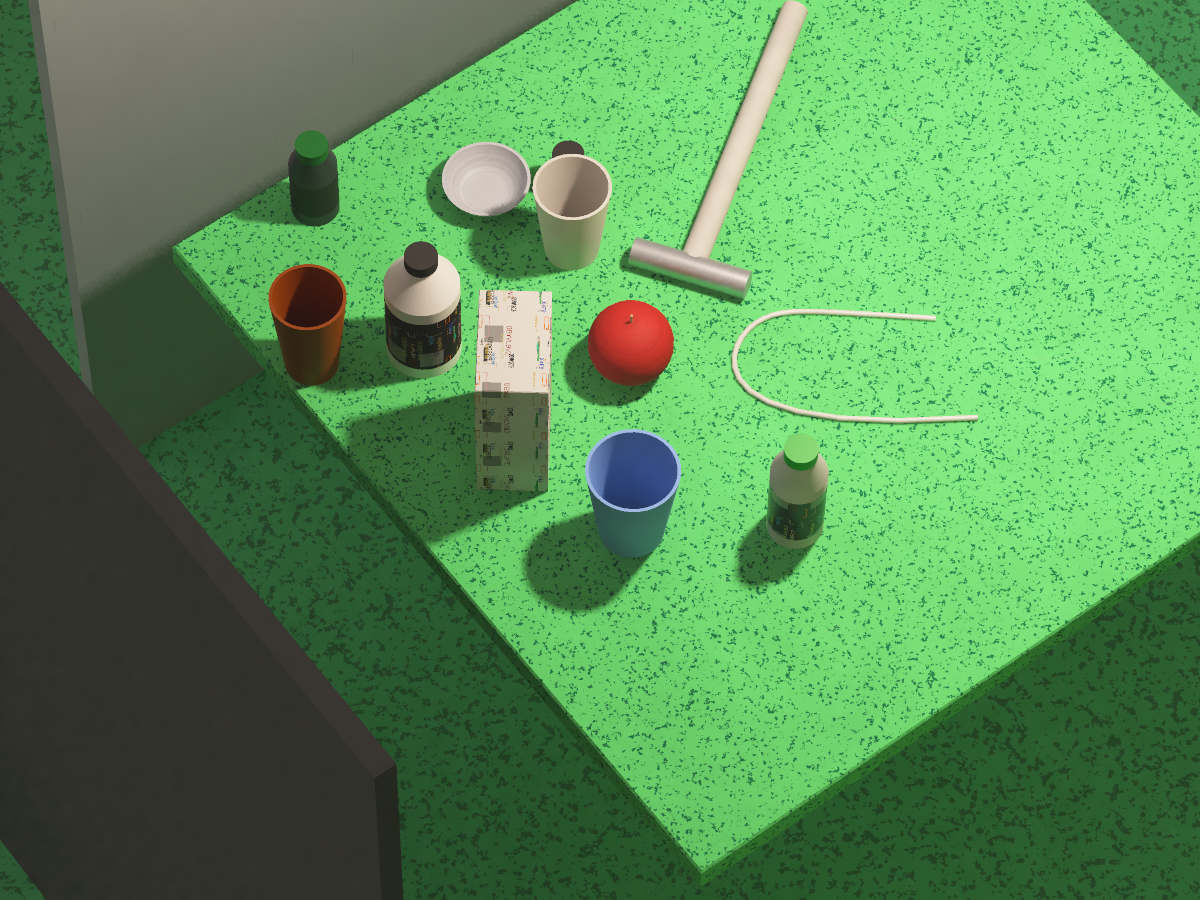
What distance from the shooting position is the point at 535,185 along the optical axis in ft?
15.471

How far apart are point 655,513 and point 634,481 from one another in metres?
0.087

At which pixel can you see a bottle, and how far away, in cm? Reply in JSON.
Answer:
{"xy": [797, 493], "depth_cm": 456.2}

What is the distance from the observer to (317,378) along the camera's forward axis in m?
4.711

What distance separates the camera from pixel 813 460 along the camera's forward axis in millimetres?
4539

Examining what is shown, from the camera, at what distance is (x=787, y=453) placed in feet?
14.893

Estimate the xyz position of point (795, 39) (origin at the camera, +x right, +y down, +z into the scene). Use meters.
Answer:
(0.182, -0.383, 4.901)

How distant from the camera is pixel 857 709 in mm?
4561

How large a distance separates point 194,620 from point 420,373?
0.699m

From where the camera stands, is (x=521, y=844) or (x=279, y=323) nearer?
(x=279, y=323)

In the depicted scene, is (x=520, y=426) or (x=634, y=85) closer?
(x=520, y=426)

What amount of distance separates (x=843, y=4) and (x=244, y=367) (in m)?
0.844

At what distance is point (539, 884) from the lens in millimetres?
5170

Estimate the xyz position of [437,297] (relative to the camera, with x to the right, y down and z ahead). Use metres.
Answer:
(-0.143, -0.134, 4.634)

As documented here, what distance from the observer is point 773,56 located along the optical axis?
4.881 m

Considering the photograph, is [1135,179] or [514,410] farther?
[1135,179]

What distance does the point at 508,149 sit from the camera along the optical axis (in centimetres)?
482.6

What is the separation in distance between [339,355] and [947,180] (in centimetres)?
59.2
